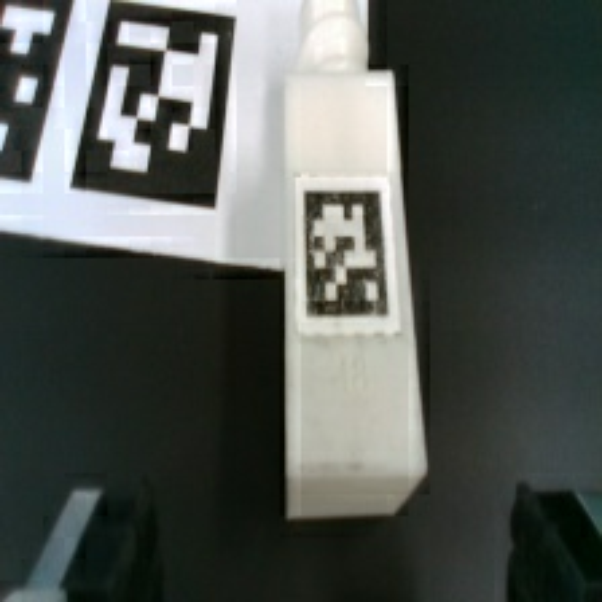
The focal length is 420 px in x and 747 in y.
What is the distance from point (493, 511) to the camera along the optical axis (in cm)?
11.7

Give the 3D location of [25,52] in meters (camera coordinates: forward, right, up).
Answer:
(0.149, -0.098, 0.048)

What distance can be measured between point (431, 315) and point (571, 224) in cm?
5.3

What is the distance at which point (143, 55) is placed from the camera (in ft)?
0.494

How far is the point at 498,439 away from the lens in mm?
123

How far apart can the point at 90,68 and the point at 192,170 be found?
1.73 inches

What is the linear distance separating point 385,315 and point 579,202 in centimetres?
8.9

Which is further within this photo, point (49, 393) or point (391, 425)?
point (49, 393)

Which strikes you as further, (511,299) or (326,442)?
(511,299)

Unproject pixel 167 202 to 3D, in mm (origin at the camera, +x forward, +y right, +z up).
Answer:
(137, -44, 17)

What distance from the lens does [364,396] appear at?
93 millimetres

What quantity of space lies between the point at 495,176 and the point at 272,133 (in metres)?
0.077

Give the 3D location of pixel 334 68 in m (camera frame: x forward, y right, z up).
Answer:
(0.119, 0.008, 0.036)

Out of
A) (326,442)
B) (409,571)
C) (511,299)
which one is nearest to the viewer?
(326,442)

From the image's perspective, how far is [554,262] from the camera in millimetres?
138

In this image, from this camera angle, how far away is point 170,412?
4.73 inches

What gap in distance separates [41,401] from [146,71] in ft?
0.230

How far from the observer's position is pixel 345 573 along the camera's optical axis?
0.112 m

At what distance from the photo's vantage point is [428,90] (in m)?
0.153

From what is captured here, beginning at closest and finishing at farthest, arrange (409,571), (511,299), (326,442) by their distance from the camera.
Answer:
(326,442) → (409,571) → (511,299)

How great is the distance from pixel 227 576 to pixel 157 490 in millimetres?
23

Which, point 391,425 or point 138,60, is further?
point 138,60

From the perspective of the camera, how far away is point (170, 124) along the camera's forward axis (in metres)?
0.144
